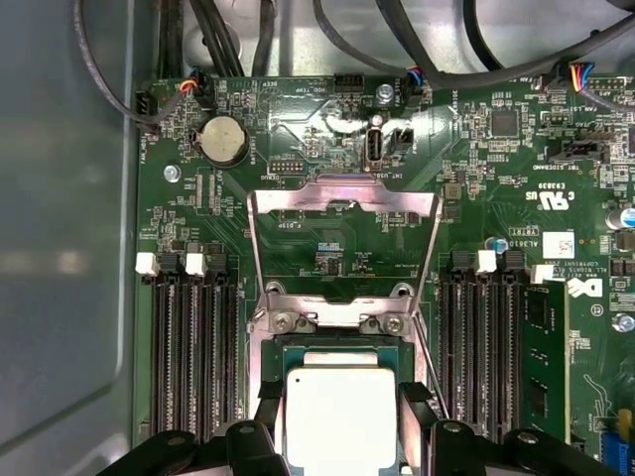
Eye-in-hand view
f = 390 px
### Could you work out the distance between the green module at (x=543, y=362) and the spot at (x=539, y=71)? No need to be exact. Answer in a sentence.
Taking depth into account, the green module at (x=543, y=362) and the spot at (x=539, y=71) are 12 cm apart.

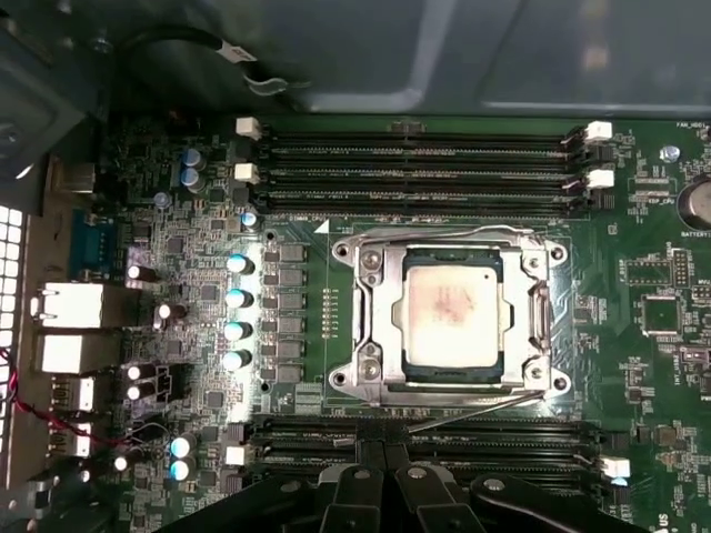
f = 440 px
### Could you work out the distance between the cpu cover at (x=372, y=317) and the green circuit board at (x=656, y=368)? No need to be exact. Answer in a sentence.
Taking depth into account, the cpu cover at (x=372, y=317) and the green circuit board at (x=656, y=368) are 12 cm apart.

